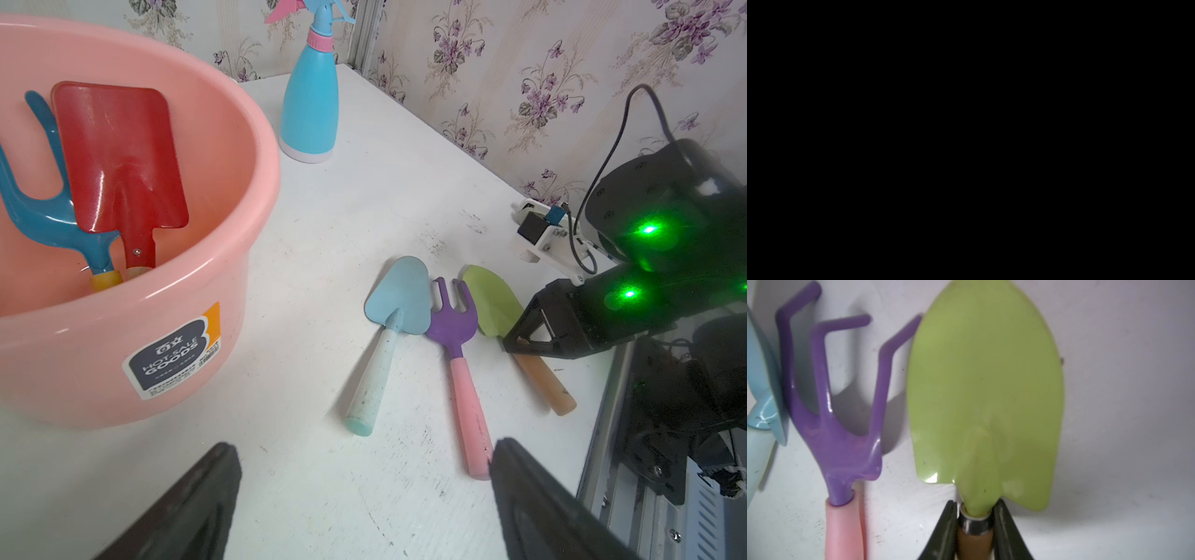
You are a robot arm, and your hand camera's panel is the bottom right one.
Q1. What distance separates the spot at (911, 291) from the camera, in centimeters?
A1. 6.4 cm

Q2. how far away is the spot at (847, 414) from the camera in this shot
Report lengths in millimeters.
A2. 86 mm

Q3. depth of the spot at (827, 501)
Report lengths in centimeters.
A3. 10.1 cm

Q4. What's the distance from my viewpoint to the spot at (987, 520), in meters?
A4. 0.071 m

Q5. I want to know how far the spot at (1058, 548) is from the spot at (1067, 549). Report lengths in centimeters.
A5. 0.5 cm

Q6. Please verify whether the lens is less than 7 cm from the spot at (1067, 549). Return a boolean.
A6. False

